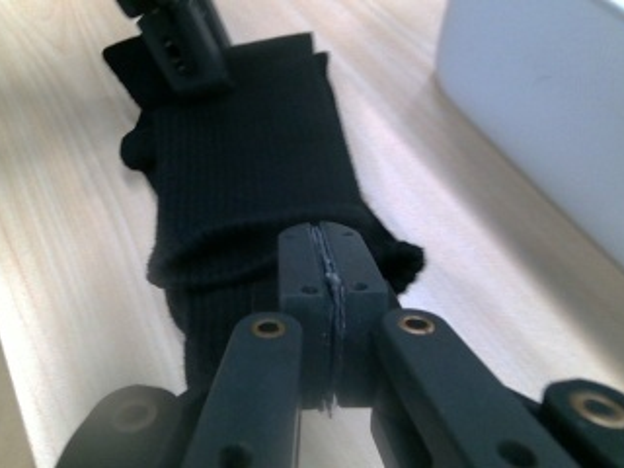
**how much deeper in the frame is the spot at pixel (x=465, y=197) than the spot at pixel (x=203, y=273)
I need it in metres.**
0.04

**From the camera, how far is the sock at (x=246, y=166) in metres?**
0.16

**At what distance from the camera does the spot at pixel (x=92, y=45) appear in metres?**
0.22

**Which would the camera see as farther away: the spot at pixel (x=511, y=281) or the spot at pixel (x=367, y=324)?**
spot at pixel (x=511, y=281)

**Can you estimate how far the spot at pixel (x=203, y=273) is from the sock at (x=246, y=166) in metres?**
0.05

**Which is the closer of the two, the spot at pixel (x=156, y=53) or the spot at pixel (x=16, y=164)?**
spot at pixel (x=156, y=53)

